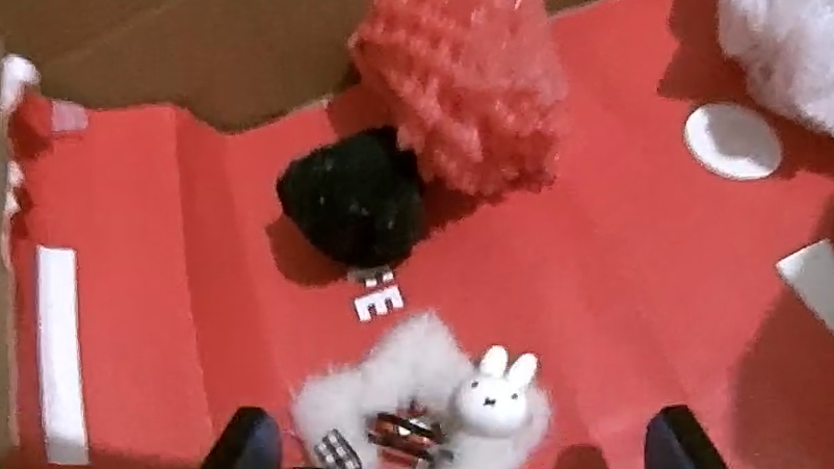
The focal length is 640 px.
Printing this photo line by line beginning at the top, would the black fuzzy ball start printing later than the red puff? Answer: Yes
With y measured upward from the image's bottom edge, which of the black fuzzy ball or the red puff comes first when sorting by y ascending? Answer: The black fuzzy ball
